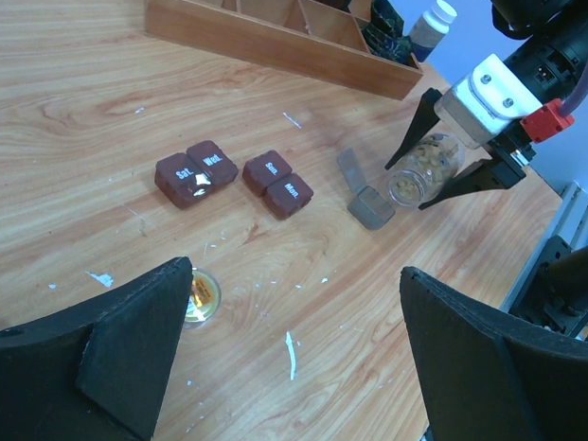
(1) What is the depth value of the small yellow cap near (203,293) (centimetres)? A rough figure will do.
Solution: 25 cm
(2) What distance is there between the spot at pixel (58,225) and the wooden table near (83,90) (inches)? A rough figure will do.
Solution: 5 in
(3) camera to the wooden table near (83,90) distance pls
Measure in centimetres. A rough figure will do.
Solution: 31 cm
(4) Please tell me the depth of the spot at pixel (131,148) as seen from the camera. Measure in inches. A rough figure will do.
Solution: 12 in
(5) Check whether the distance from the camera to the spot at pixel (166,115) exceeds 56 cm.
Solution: no
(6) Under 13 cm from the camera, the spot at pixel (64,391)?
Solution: yes
